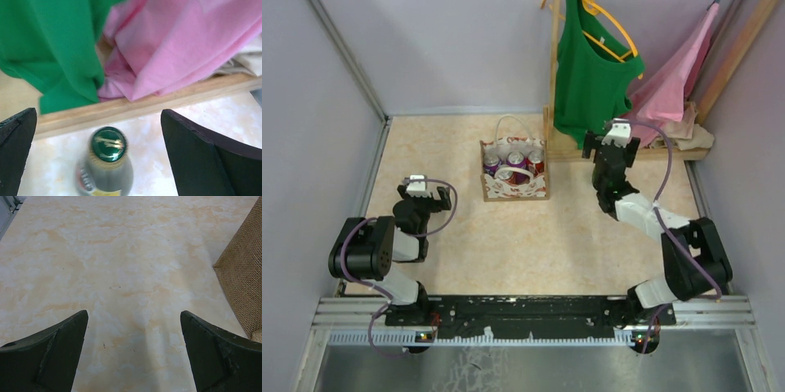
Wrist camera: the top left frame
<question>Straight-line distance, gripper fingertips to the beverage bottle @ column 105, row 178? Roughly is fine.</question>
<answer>I'd put it at 2 inches.</answer>
